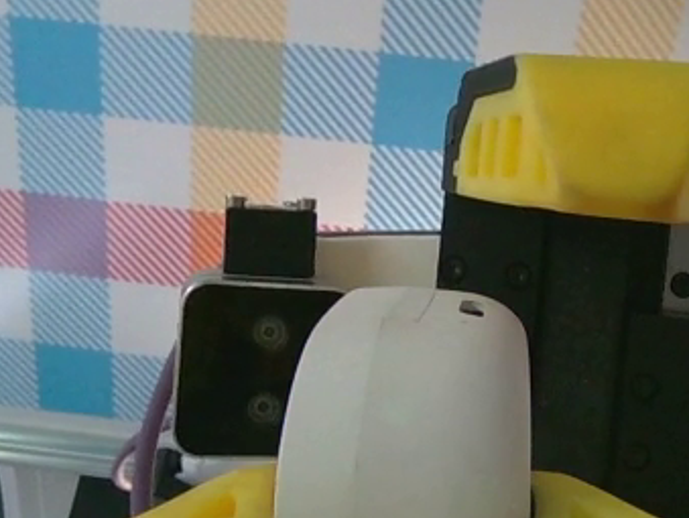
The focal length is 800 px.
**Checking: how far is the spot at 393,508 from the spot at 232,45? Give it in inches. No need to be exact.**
28

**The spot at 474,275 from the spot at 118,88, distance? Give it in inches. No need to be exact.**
26

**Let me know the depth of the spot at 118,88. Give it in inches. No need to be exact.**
30

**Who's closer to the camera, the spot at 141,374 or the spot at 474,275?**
spot at 474,275

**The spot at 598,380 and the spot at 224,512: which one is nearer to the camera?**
spot at 224,512

